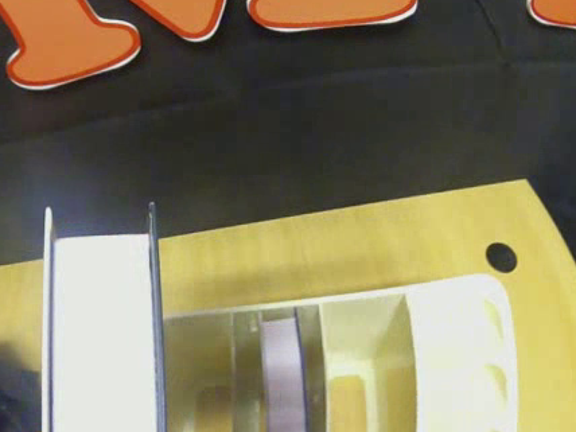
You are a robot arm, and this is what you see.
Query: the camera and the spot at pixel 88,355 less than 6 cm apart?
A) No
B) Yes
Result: A
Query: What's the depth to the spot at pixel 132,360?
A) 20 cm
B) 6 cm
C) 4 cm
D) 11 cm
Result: D
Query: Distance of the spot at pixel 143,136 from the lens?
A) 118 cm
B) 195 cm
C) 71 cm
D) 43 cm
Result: D
